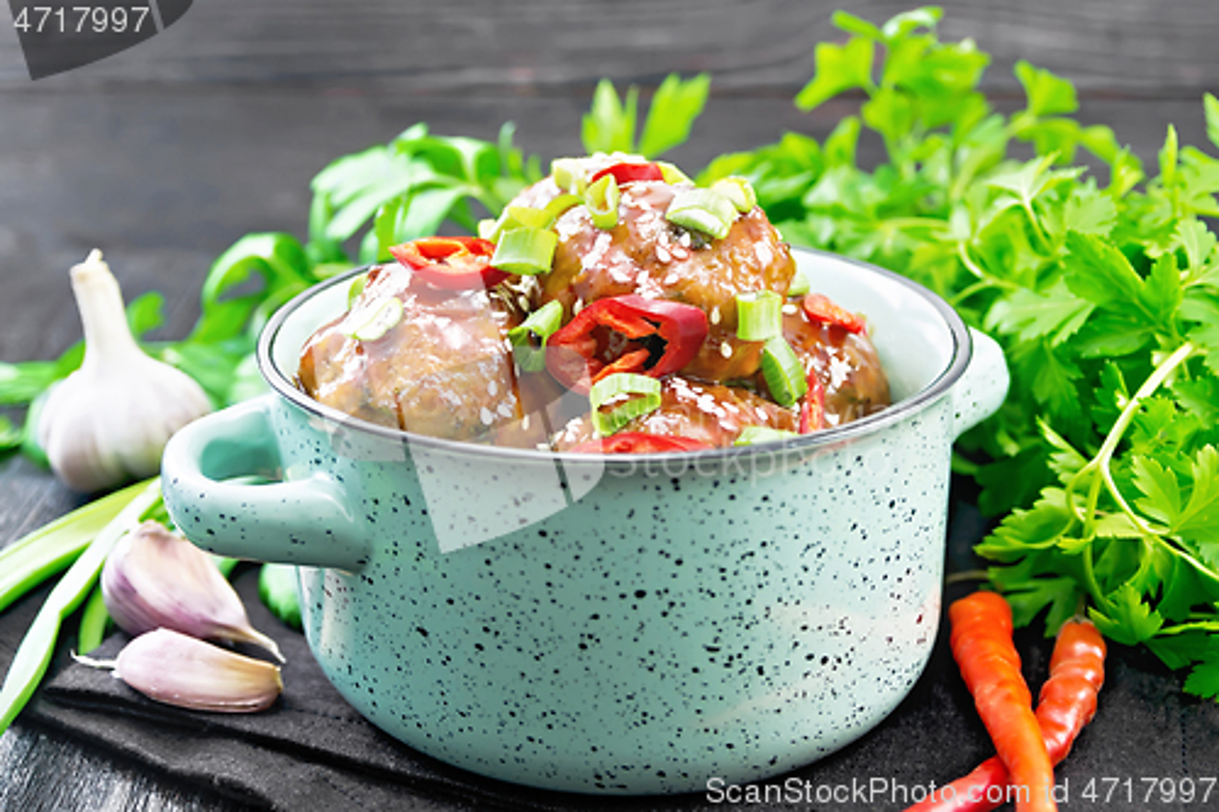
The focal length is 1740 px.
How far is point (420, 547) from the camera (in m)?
0.311
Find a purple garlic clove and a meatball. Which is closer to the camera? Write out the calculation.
Purple garlic clove: pixel (193, 674), depth ≈ 35.7 cm
Meatball: pixel (696, 415), depth ≈ 32.1 cm
Comparison: 32.1 < 35.7
Closer to the camera: meatball
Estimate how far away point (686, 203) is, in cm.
33.3
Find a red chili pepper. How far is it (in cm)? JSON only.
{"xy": [625, 340], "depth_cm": 32.9}
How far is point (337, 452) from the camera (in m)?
0.314
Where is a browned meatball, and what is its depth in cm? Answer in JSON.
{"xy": [671, 269], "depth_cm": 32.8}
